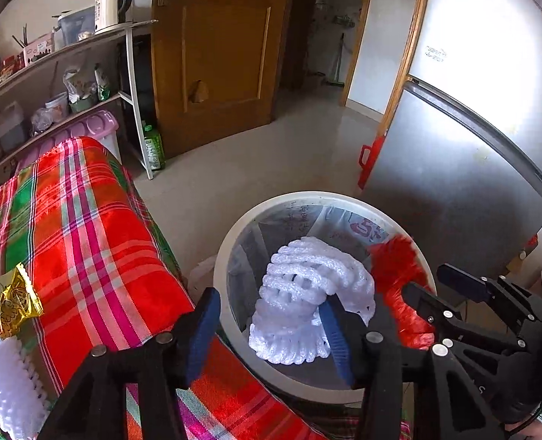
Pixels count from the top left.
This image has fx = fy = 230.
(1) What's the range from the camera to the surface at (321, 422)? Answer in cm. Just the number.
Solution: 16.2
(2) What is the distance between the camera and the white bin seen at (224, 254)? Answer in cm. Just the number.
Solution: 21.8
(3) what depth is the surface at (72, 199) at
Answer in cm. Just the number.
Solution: 18.0
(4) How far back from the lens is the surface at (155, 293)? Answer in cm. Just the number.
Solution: 13.7
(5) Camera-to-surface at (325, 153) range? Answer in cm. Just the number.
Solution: 135.9
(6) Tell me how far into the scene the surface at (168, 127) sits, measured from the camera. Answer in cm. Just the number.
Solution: 100.9
